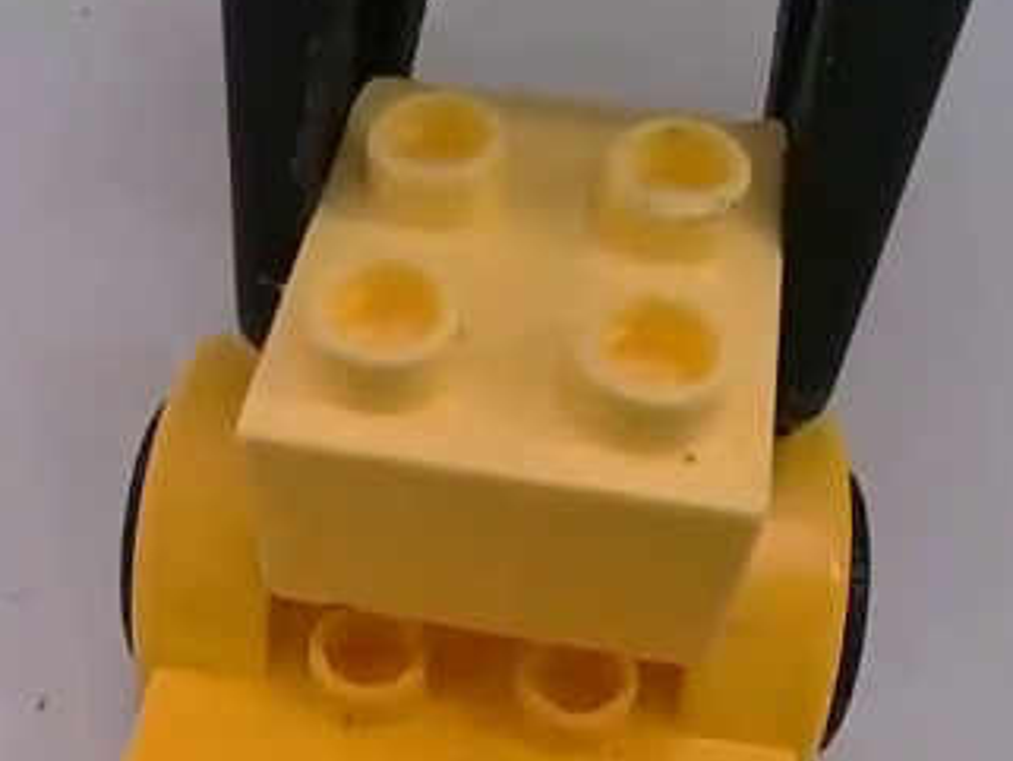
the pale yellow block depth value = 8 centimeters
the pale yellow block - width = 3 centimeters
